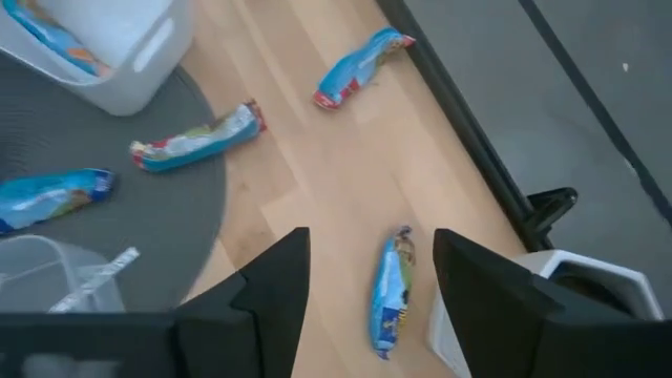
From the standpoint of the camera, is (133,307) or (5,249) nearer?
(5,249)

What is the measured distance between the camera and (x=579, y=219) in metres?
1.439

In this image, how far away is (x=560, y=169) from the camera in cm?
146.6

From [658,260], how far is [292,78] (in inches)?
74.79

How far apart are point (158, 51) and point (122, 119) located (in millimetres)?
81

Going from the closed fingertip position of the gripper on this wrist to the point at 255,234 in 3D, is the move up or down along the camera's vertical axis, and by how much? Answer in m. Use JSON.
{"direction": "down", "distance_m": 0.029}

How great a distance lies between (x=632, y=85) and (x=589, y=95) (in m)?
0.272

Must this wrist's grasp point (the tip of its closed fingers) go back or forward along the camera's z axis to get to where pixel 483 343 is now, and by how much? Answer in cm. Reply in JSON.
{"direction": "back", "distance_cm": 3.8}

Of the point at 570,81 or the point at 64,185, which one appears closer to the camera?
the point at 64,185

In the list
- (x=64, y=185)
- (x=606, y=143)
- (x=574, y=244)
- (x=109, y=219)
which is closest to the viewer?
(x=64, y=185)

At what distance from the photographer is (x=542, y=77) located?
1.538 m

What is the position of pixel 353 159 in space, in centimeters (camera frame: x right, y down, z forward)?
(1.9, -3.1, 37.7)

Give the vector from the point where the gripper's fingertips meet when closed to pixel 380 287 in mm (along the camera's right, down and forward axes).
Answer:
(34, 81, 229)

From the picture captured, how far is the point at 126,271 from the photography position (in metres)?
0.314

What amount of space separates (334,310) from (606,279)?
0.763 ft

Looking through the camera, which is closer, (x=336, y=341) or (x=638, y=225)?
(x=336, y=341)

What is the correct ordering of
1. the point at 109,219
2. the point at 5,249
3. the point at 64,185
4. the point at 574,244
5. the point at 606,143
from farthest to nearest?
the point at 606,143, the point at 574,244, the point at 109,219, the point at 64,185, the point at 5,249

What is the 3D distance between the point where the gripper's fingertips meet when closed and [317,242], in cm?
24.9

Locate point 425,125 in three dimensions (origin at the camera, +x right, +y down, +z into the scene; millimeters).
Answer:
(106, -73, 400)

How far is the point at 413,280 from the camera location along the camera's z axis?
365mm

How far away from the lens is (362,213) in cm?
36.8

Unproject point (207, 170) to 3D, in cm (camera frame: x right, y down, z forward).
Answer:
(-13.0, -1.7, 34.4)

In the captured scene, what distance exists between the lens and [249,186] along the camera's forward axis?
35.0cm

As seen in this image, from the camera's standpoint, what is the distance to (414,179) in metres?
0.386

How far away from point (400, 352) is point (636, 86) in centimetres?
202.4

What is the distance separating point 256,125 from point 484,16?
1.584 m

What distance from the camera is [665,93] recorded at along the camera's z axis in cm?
166.9
